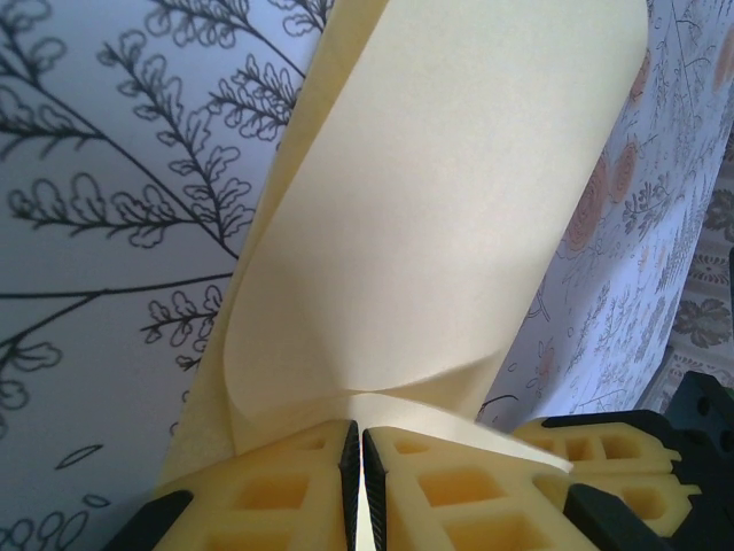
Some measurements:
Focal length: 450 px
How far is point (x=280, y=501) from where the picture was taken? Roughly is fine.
7 centimetres.
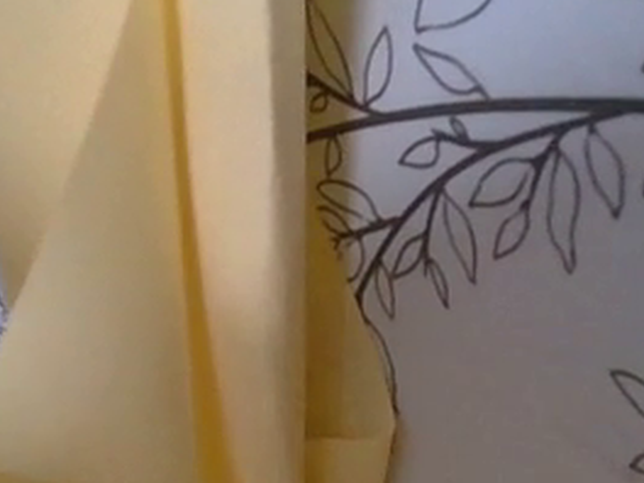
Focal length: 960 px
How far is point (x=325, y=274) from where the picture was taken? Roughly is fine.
8 centimetres.
